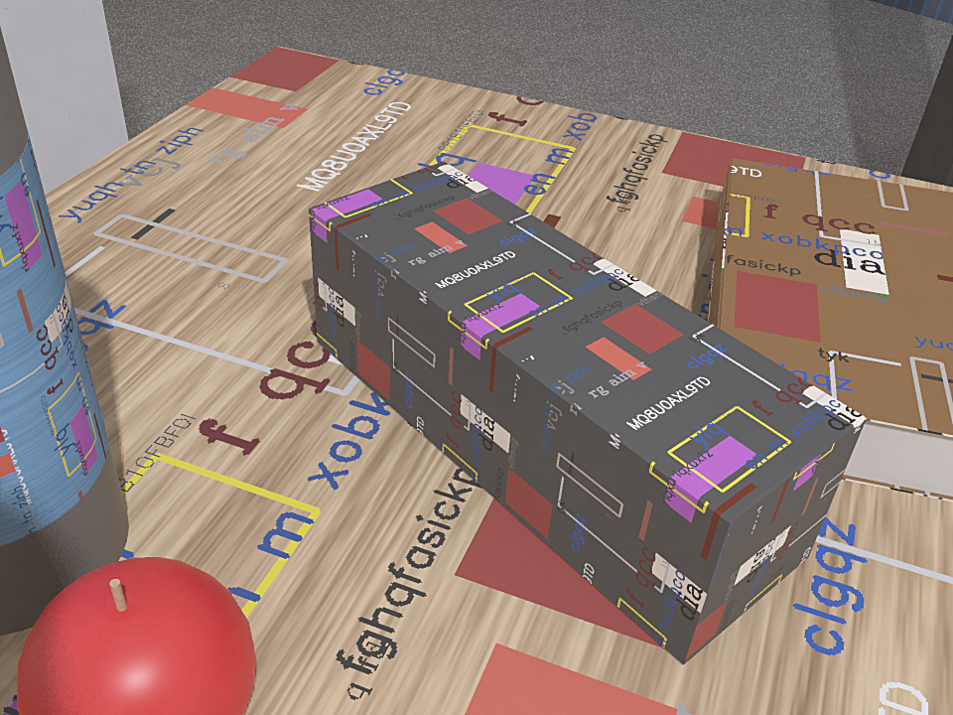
1. Would the box near (x=581, y=398) be farther from the viewpoint than the surface at (x=888, y=214)?
No
2. What is the distance between the camera and the surface at (x=818, y=132)? A rough figure will do.
It's about 265 cm away.
3. closer to camera: the surface at (x=733, y=616) or the surface at (x=209, y=576)?
Looks like the surface at (x=209, y=576).
